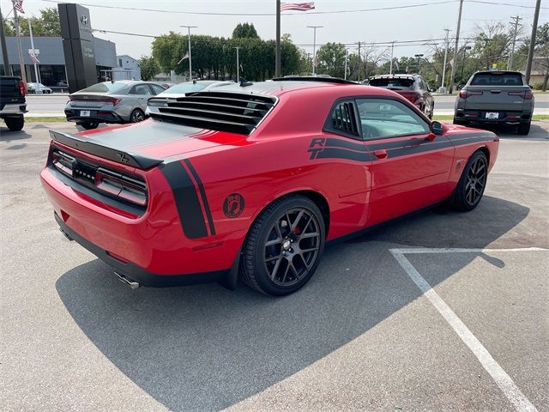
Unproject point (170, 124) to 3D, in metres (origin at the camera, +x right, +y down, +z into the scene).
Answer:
(-0.89, -0.70, 3.73)

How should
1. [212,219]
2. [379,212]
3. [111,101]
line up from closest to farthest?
[212,219] → [379,212] → [111,101]

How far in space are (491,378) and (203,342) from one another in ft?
5.54

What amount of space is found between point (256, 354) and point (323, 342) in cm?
44

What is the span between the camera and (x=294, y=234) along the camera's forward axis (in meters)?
3.24

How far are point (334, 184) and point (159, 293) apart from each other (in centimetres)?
159

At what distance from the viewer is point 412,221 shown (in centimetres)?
502

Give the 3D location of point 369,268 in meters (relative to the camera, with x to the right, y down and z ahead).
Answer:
(0.83, 0.54, 3.80)

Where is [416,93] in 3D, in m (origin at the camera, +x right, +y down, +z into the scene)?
(4.04, -3.18, 12.38)

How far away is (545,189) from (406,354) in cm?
520

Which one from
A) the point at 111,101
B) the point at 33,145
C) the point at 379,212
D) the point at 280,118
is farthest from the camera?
the point at 111,101

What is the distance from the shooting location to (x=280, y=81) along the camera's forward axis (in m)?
4.39

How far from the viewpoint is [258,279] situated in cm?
304

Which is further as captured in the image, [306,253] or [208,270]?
[306,253]

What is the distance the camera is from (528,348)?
8.87ft

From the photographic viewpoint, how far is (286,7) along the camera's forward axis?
941 inches

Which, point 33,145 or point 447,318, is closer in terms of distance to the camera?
point 447,318

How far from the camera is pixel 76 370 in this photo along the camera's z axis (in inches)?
96.7

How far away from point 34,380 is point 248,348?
3.88 ft

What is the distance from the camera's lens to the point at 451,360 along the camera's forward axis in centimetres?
258

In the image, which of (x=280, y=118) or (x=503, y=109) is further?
(x=503, y=109)

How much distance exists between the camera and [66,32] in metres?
17.4

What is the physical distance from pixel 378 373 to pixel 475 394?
504 millimetres
